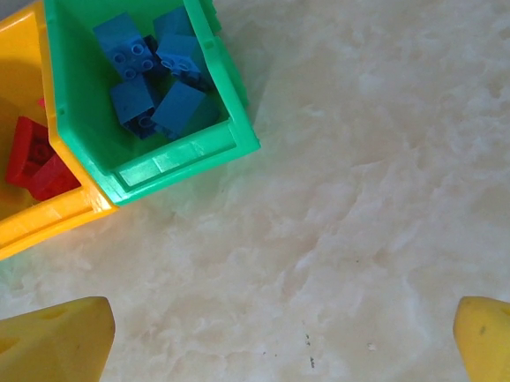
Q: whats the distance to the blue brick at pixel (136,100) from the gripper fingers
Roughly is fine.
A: 25 cm
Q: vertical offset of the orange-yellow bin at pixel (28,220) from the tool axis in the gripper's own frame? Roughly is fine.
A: 7 cm down
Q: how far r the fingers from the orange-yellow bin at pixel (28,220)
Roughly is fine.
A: 26 cm
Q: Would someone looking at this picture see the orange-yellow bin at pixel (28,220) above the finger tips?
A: yes
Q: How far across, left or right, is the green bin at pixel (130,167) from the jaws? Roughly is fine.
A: 11 cm left
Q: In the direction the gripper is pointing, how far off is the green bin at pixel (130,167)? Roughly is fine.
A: 16 cm
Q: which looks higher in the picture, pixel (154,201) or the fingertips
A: pixel (154,201)
